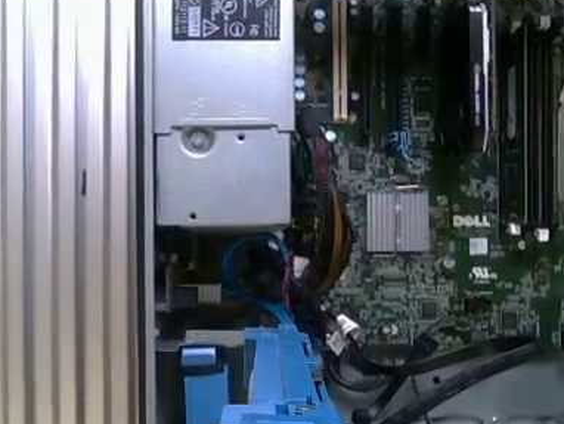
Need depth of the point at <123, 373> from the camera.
0.423 metres

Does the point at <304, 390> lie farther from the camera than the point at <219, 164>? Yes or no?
no

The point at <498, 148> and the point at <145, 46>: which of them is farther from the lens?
the point at <498, 148>

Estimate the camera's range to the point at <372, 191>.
0.423 metres

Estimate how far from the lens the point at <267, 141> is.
0.276 metres

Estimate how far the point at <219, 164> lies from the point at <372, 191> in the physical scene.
0.176 metres

